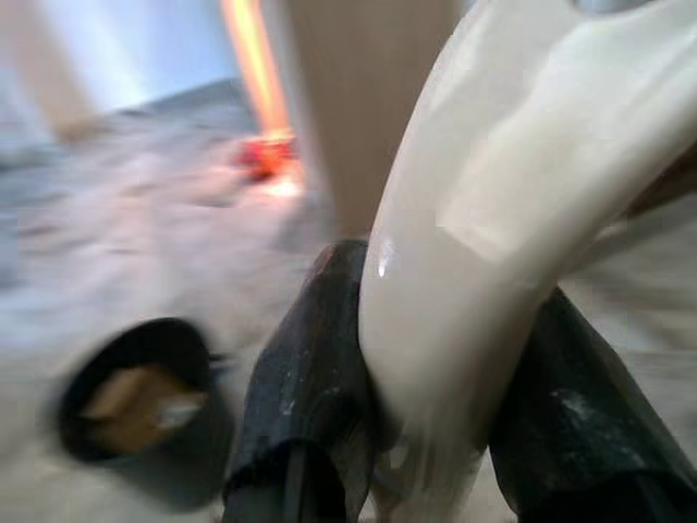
From the lens, the spot at (186, 484) is about 0.816 meters away.
From the viewpoint of this photo, the spot at (97, 455) is 0.803 meters away.
The distance from the spot at (386, 327) to the spot at (153, 418) is 0.963 meters.
The scene depth at the spot at (179, 362) is 0.900 meters.
Straight-line distance, the spot at (186, 484) to the spot at (667, 377): 0.928 meters.
The image puts the spot at (114, 362) at a depth of 0.851 meters.
Along the viewing axis, the spot at (667, 377) lies beyond the spot at (386, 327) by 0.784 meters.
The camera sees the spot at (153, 418) at a depth of 0.877 meters.
